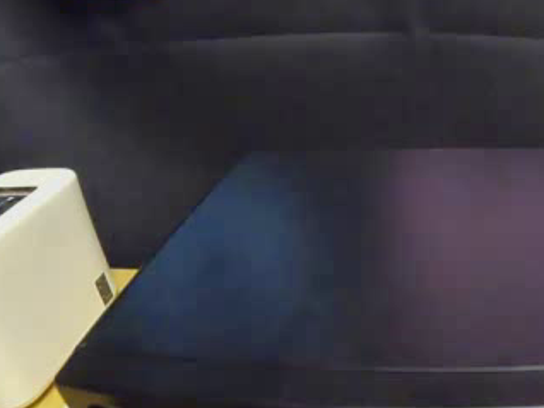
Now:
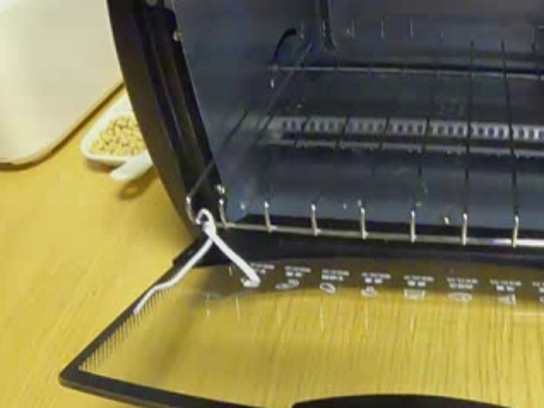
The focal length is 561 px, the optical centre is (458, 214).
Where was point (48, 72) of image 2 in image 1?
[25, 322]
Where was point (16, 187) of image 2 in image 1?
out of view
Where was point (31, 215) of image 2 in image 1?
out of view
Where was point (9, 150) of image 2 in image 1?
out of view
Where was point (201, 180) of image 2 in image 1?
out of view
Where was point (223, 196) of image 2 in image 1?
out of view
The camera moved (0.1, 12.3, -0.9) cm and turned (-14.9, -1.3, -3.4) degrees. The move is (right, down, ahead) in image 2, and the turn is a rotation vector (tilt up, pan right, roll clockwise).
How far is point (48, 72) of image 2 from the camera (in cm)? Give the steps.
In image 1: (25, 322)
Lens distortion: too large to triangulate
Depth: about 34.9 cm
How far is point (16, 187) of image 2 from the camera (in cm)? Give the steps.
In image 1: out of view, so can't triangulate
Depth: about 35.4 cm
